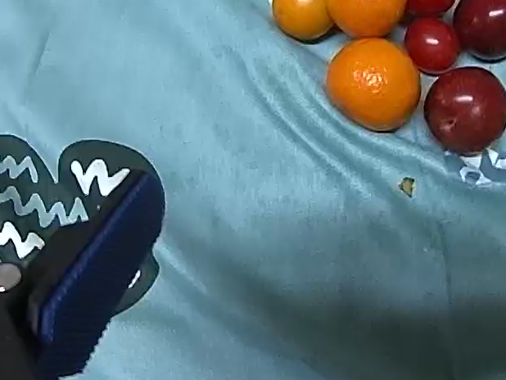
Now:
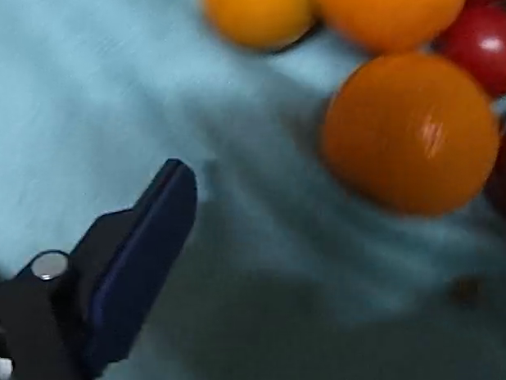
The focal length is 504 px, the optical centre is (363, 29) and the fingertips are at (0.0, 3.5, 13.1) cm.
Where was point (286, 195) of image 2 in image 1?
[307, 117]
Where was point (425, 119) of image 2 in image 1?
[371, 72]
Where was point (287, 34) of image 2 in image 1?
[317, 31]
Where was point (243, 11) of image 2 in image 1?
[293, 17]
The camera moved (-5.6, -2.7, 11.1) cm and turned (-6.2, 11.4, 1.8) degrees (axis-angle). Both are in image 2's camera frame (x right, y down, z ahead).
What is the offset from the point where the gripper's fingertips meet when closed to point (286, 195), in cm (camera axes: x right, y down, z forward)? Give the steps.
Match in image 1: (307, 117)
Lens distortion: small
With the camera's turn undone = (307, 117) rotated by (6.2, -11.4, -1.8) degrees = (205, 67)
Shift in y = 67 - 195 = -128 px
Pixels from centre = 67 - 29 = 38 px
Depth = (focal length * move down - pixels from centre * move ahead) / shift = (504 * (-2.7) - 38 * 11.1) / (-128) = (-1360.8 - 421.8) / (-128) = -1782.6 / (-128) = 13.9 cm
Right of the camera: about -2.2 cm
Down from the camera: about 4.8 cm
From the fingertips = (right, down, depth) - fingertips = (-2.2, 4.8, 13.9) - (0.0, 3.5, 13.1) = (-2.2, 1.3, 0.8) cm
If I closed now, would that point be between the fingertips? maybe
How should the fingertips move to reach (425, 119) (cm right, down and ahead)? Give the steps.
Match in image 1: (371, 72)
Lens distortion: small
With the camera's turn undone = (371, 72) rotated by (6.2, -11.4, -1.8) degrees = (270, 19)
Shift in x = 270 - 425 = -155 px
Pixels from centre = 270 - 363 = -93 px
Depth = (focal length * move right - pixels from centre * move ahead) / shift = (504 * (-5.6) - (-93) * 11.1) / (-155) = (-2822.4 - (-1032.3)) / (-155) = -1790.1 / (-155) = 11.5 cm
Right of the camera = (x - centre x) * depth / focal length = (425 - 363) * 11.5 / 504 = 1.4 cm
Down from the camera = (y - centre y) * depth / focal length = (119 - 29) * 11.5 / 504 = 2.1 cm
From the fingertips = (right, down, depth) - fingertips = (1.4, 2.1, 11.5) - (0.0, 3.5, 13.1) = (1.4, -1.4, -1.6) cm
If I closed now, would that point be between the fingertips? maybe
